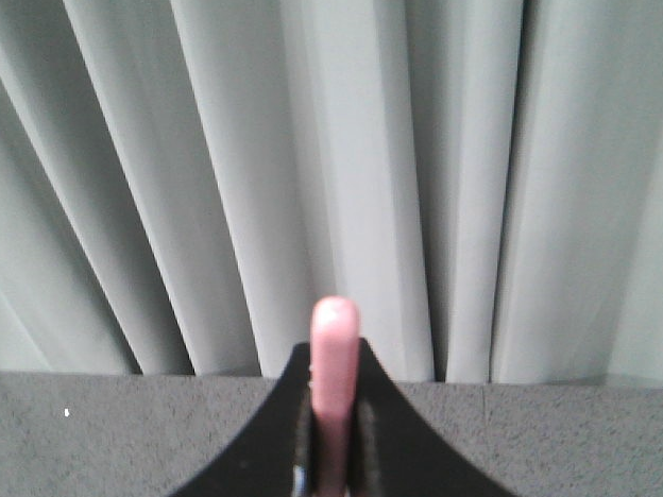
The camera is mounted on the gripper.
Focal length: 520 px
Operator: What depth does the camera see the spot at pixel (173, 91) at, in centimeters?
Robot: about 44.6 cm
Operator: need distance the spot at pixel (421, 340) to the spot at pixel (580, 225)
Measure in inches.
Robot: about 6.9 in
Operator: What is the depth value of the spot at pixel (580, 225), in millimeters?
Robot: about 434 mm
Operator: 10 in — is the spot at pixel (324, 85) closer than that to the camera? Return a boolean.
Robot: false
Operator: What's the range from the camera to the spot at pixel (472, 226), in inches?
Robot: about 17.1 in
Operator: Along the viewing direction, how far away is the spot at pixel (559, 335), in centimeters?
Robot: about 48.7 cm
